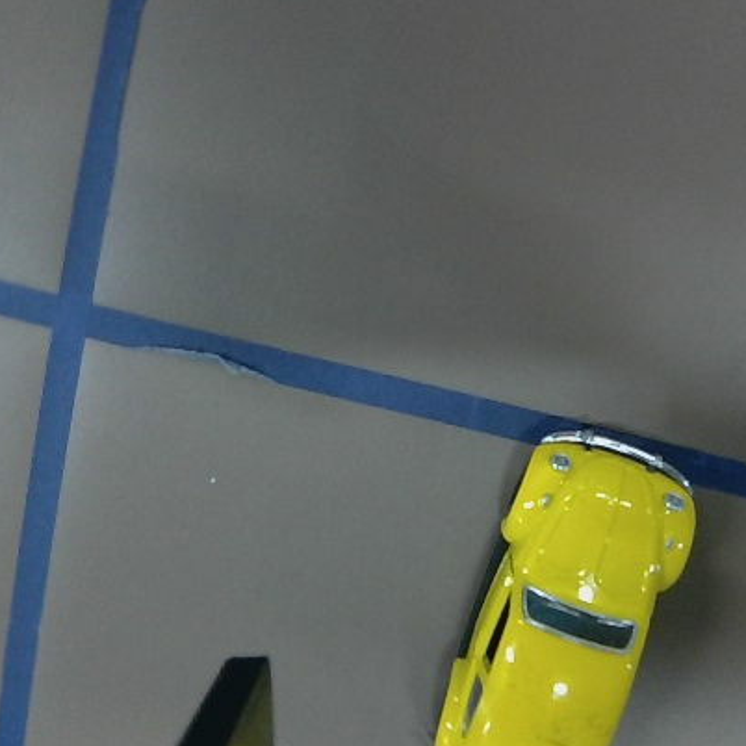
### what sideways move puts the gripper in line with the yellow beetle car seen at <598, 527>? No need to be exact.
Roughly 2 cm right for the yellow beetle car seen at <598, 527>.

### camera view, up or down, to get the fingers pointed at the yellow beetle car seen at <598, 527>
Up, in the image.

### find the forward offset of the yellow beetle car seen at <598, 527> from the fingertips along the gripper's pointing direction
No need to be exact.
The yellow beetle car seen at <598, 527> is 5 cm ahead.

